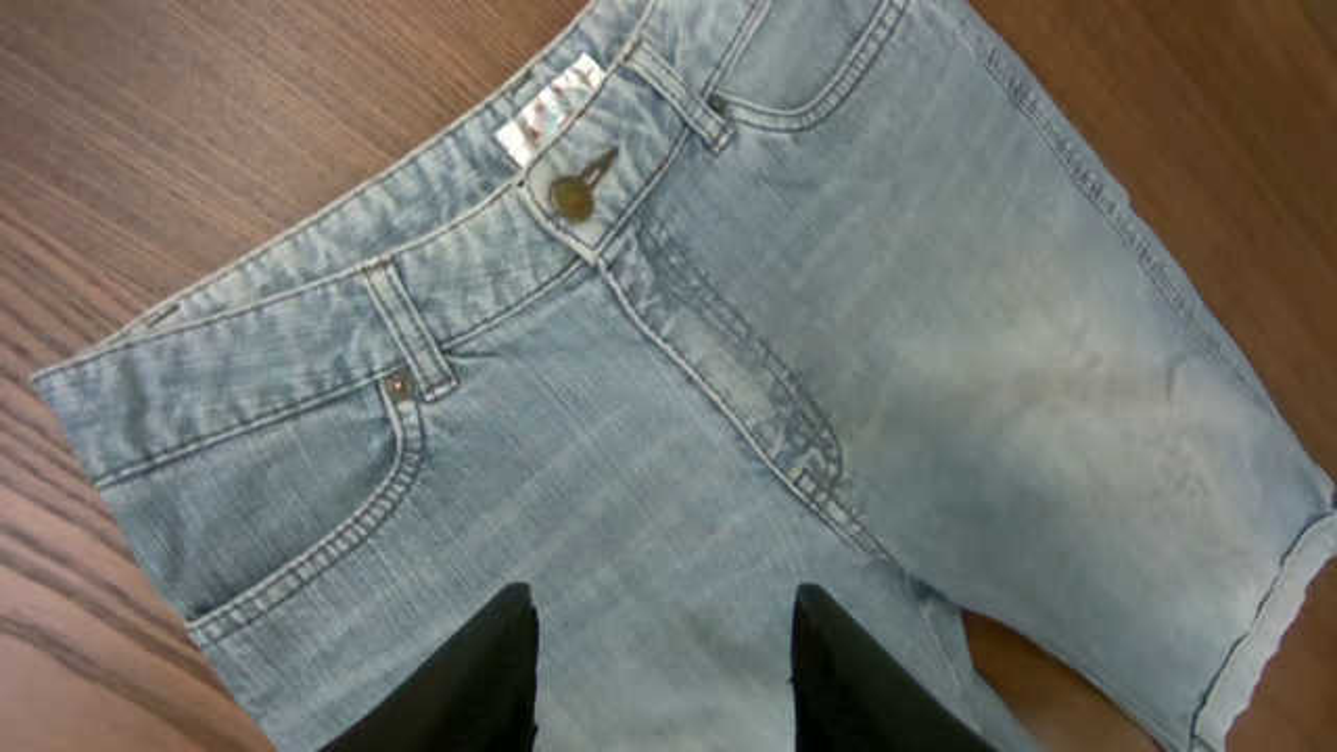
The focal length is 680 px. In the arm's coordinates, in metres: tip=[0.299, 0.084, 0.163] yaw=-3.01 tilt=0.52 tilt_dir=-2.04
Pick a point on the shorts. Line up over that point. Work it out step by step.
Shorts: pixel (748, 331)
Where the gripper would land: (525, 450)
Gap right in the picture ~ 0.094 m
Gap up in the picture ~ 0.048 m
Picture right, in the arm's axes = (cos(yaw), sin(yaw)) = (cos(-3.01), sin(-3.01)) = (-0.991, -0.131)
Picture up, in the arm's axes = (-sin(yaw), cos(yaw)) = (0.131, -0.991)
Move = gap right * picture right + gap up * picture up = 0.094 * (-0.991, -0.131) + 0.048 * (0.131, -0.991) = (-0.087, -0.060) m
Goal = tip + move = (0.299, 0.084) + (-0.087, -0.060) = (0.212, 0.024) m
Length of the move = sqrt((-0.087)**2 + (-0.060)**2) = 0.106 m
Lined up before the move (within 0.02 m)? 0.106 >= 0.02, so no
